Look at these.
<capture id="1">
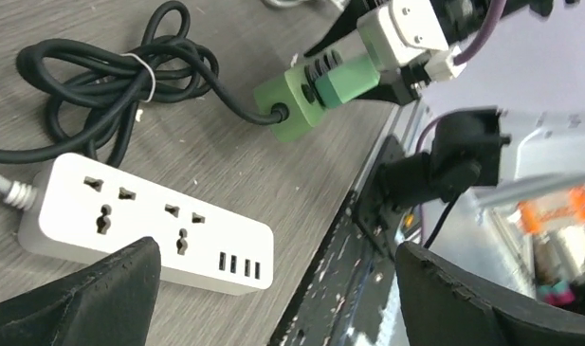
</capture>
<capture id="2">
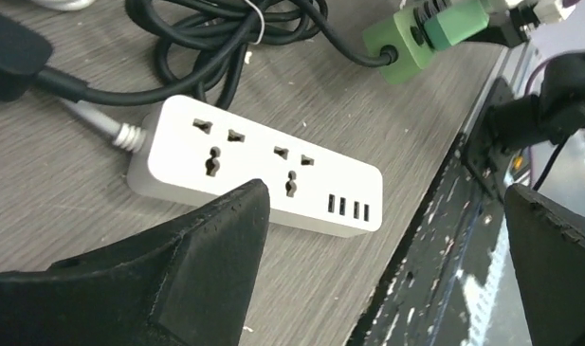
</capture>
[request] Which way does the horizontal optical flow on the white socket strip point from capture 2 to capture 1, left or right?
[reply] left
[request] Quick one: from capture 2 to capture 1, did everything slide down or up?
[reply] down
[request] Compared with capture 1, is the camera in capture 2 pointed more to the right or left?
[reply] left
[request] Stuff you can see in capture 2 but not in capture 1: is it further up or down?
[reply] down
